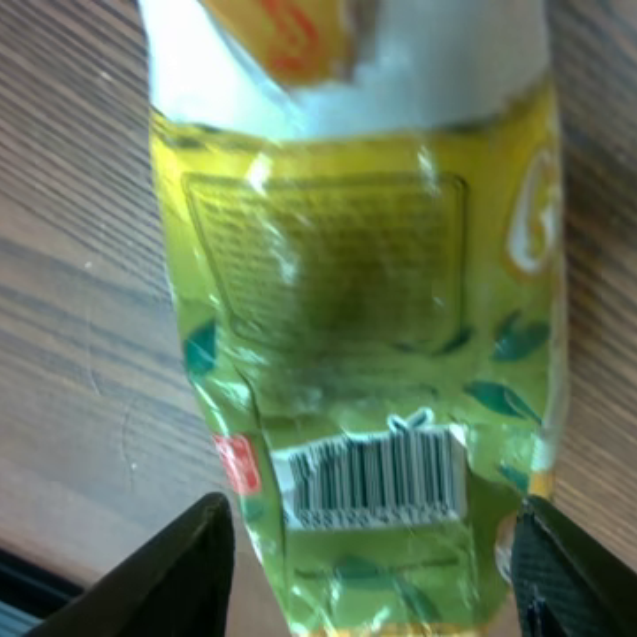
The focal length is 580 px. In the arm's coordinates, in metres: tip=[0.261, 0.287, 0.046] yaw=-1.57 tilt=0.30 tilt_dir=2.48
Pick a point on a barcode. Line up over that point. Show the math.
Barcode: pixel (384, 480)
Spot straight below the gripper: (370, 521)
Error right in the image ≈ 0.001 m
Error up in the image ≈ 0.007 m
Image right, in the arm's axes = (cos(yaw), sin(yaw)) = (cos(-1.57), sin(-1.57)) = (0.001, -1.000)
Image up, in the arm's axes = (-sin(yaw), cos(yaw)) = (1.000, 0.001)
Move = error right × image right + error up × image up = 0.001 × (0.001, -1.000) + 0.007 × (1.000, 0.001) = (0.007, -0.001) m
Target = tip + move = (0.261, 0.287) + (0.007, -0.001) = (0.268, 0.286) m
Length of the move = √(0.007² + (-0.001)²) = 0.007 m
Already lined up (within 0.02 m)? 0.007 < 0.02, so yes
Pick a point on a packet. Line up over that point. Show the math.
Packet: pixel (358, 131)
Spot straight below the gripper: (370, 521)
Error right in the image ≈ -0.005 m
Error up in the image ≈ 0.061 m
Image right, in the arm's axes = (cos(yaw), sin(yaw)) = (cos(-1.57), sin(-1.57)) = (0.001, -1.000)
Image up, in the arm's axes = (-sin(yaw), cos(yaw)) = (1.000, 0.001)
Move = error right × image right + error up × image up = -0.005 × (0.001, -1.000) + 0.061 × (1.000, 0.001) = (0.061, 0.005) m
Target = tip + move = (0.261, 0.287) + (0.061, 0.005) = (0.322, 0.292) m
Length of the move = √(0.061² + 0.005²) = 0.061 m
Already lined up (within 0.02 m)? 0.061 ≥ 0.02, so no
